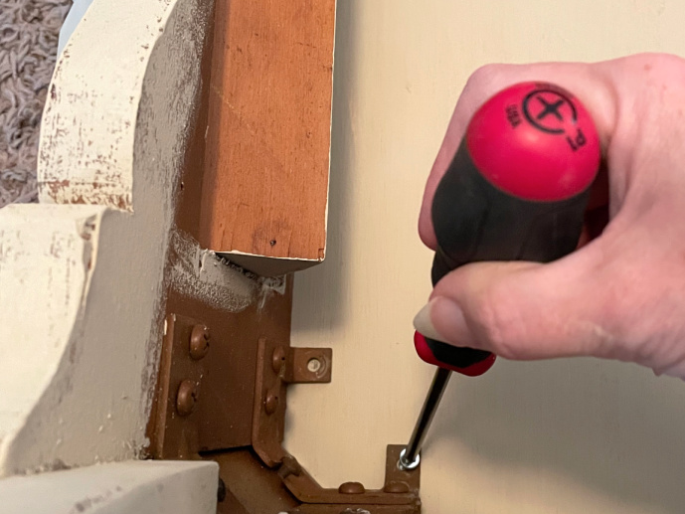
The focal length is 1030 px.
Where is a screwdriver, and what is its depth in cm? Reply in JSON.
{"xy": [505, 208], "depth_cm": 27.2}
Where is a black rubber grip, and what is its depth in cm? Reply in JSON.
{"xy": [494, 233], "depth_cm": 28.1}
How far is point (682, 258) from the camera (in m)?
0.269
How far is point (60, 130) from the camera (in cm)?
34.8
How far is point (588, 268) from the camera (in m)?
0.273
